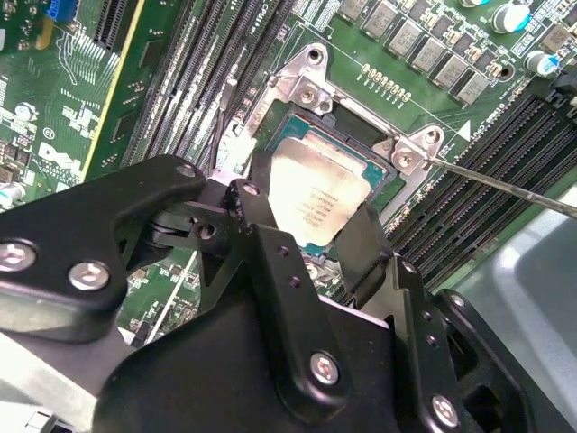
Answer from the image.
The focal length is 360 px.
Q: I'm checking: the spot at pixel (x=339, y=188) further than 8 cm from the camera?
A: Yep
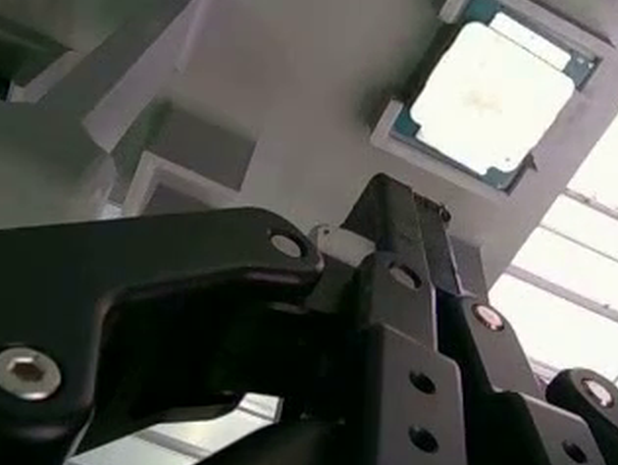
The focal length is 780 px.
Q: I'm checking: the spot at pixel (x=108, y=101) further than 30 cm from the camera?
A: Nope
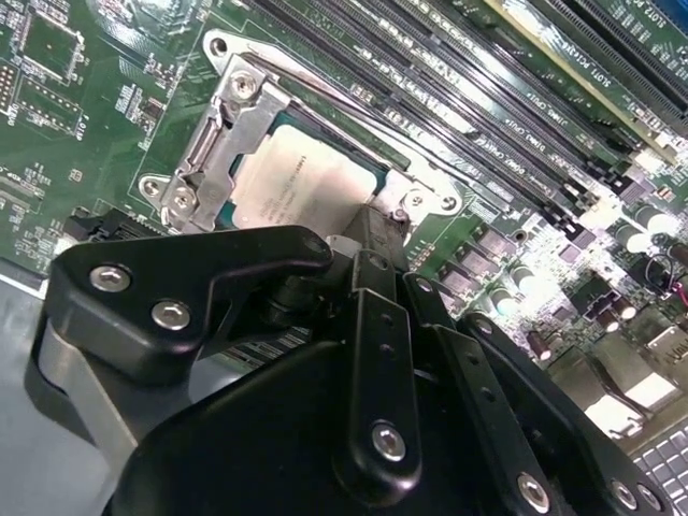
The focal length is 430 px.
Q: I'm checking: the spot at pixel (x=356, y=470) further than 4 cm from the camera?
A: Yep
